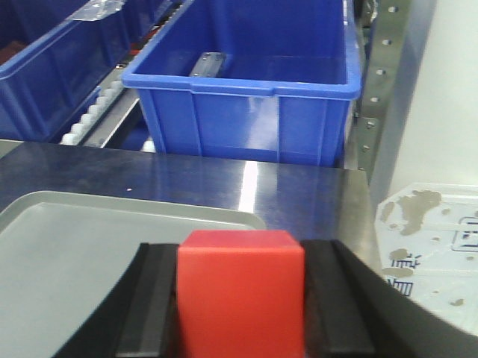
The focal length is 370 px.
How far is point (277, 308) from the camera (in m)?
0.097
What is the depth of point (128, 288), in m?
0.091
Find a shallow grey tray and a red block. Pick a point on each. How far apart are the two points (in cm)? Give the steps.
Shallow grey tray: pixel (69, 245), depth ~ 45.3 cm
Red block: pixel (241, 277), depth ~ 9.4 cm
Difference in the image plane ~ 21.8 cm
Depth difference = 45.3 - 9.4 = 35.9 cm
Straight-line distance = sqrt(difference in the image plane**2 + depth difference**2) = sqrt(21.8**2 + 35.9**2) = 42.0 cm
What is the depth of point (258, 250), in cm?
9.4
